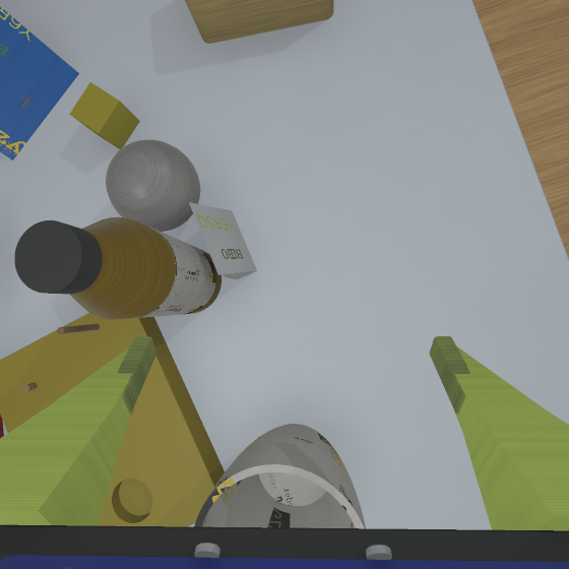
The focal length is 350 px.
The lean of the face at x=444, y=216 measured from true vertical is 90°.
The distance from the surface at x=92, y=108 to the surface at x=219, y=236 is 14.8 centimetres.
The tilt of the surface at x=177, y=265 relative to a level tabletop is 90°.
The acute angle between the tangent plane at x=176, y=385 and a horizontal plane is 90°.
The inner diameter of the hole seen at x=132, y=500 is 3.3 centimetres.
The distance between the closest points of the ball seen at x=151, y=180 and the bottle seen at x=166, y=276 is 0.9 centimetres.
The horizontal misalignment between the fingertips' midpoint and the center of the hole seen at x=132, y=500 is 18.7 centimetres.
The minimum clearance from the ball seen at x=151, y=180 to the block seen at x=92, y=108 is 3.4 centimetres.
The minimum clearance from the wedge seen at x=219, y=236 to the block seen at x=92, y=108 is 10.5 centimetres.
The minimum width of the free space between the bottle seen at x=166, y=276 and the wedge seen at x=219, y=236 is 1.0 centimetres.
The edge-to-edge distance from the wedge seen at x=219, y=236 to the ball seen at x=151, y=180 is 0.5 centimetres.
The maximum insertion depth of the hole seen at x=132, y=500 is 1.0 centimetres.
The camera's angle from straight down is 7°.
